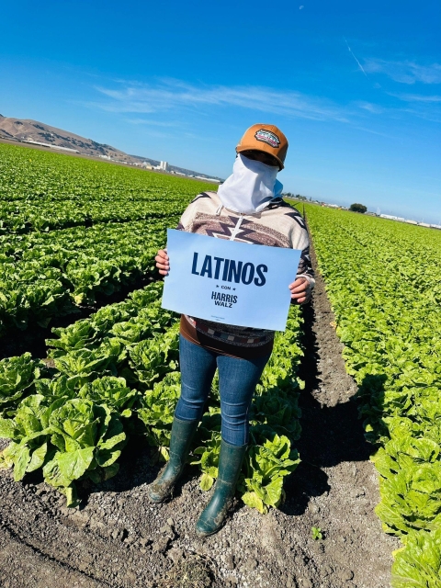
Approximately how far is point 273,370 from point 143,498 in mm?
2189

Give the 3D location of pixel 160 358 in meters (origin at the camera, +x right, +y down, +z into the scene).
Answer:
(-0.72, 0.77, 4.60)

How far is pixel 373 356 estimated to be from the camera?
635 cm

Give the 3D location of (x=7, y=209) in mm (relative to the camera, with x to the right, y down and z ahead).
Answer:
(-7453, -2978, 13508)

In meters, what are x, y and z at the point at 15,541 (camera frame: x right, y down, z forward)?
(-1.49, 1.80, 2.79)

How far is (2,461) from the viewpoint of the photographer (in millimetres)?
3490

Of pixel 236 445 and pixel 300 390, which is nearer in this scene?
pixel 236 445

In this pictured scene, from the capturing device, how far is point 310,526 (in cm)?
343

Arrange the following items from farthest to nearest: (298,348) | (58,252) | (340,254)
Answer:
(340,254) → (58,252) → (298,348)

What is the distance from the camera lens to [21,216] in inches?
507

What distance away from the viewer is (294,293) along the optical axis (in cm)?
240

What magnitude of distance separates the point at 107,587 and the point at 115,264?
22.2 feet

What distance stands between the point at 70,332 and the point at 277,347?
116 inches

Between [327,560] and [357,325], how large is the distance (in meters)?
5.18

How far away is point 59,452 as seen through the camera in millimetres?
3232

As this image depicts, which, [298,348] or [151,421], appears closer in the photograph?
[151,421]

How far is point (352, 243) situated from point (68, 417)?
78.4 ft

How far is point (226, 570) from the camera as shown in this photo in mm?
2871

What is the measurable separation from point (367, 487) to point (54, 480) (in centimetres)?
315

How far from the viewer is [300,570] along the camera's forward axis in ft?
9.81

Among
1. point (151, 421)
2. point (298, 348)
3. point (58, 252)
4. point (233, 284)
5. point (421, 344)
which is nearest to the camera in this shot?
point (233, 284)

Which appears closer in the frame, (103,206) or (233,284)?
(233,284)

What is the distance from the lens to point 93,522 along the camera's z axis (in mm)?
3092
